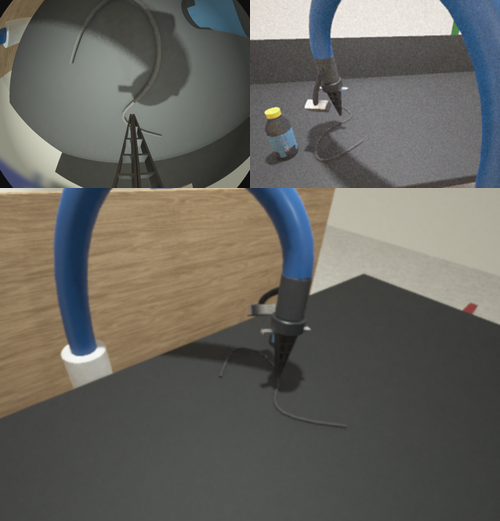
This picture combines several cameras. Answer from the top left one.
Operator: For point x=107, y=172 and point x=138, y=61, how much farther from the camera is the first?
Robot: 34.9 centimetres
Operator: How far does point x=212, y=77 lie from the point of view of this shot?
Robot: 11.8 centimetres
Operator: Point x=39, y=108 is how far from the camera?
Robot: 22.7 centimetres
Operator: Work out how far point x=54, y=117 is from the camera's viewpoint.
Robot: 24.0 centimetres
